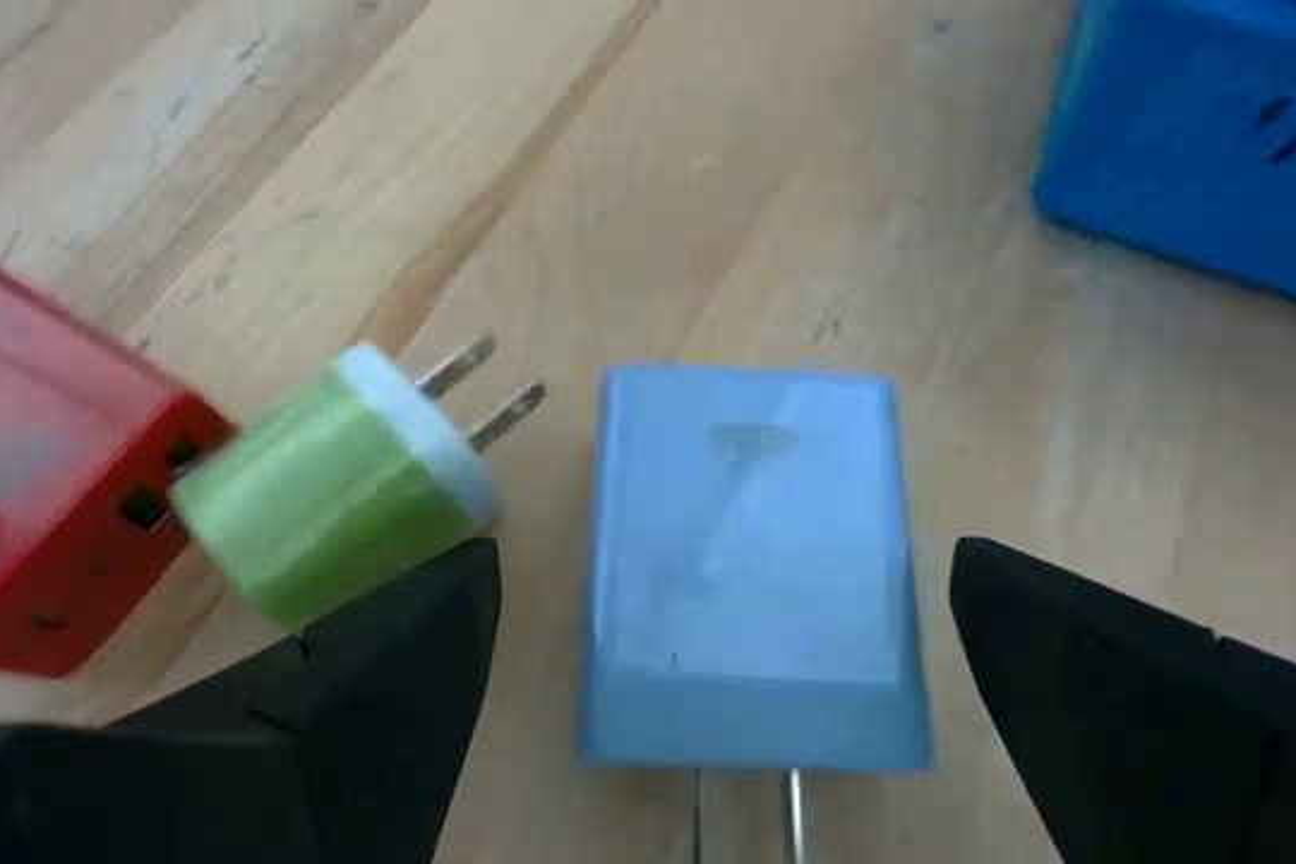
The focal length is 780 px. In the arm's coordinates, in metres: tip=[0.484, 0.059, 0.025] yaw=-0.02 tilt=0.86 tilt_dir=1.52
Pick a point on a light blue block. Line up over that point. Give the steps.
Light blue block: pixel (754, 661)
Spot straight below the gripper: (724, 569)
Error right in the image ≈ 0.002 m
Error up in the image ≈ -0.015 m
Image right, in the arm's axes = (cos(yaw), sin(yaw)) = (cos(-0.02), sin(-0.02)) = (1.000, -0.020)
Image up, in the arm's axes = (-sin(yaw), cos(yaw)) = (0.020, 1.000)
Move = error right * image right + error up * image up = 0.002 * (1.000, -0.020) + (-0.015) * (0.020, 1.000) = (0.002, -0.015) m
Goal = tip + move = (0.484, 0.059) + (0.002, -0.015) = (0.486, 0.044) m
Length of the move = sqrt(0.002^2 + (-0.015)^2) = 0.015 m
Lined up already (within 0.02 m)? 0.015 < 0.02, so yes
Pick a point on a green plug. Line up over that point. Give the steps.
Green plug: pixel (344, 490)
Spot straight below the gripper: (724, 569)
Error right in the image ≈ -0.050 m
Error up in the image ≈ 0.006 m
Image right, in the arm's axes = (cos(yaw), sin(yaw)) = (cos(-0.02), sin(-0.02)) = (1.000, -0.020)
Image up, in the arm's axes = (-sin(yaw), cos(yaw)) = (0.020, 1.000)
Move = error right * image right + error up * image up = -0.050 * (1.000, -0.020) + 0.006 * (0.020, 1.000) = (-0.050, 0.007) m
Goal = tip + move = (0.484, 0.059) + (-0.050, 0.007) = (0.434, 0.066) m
Length of the move = sqrt((-0.050)^2 + 0.007^2) = 0.050 m
Lined up already (within 0.02 m)? 0.050 >= 0.02, so no
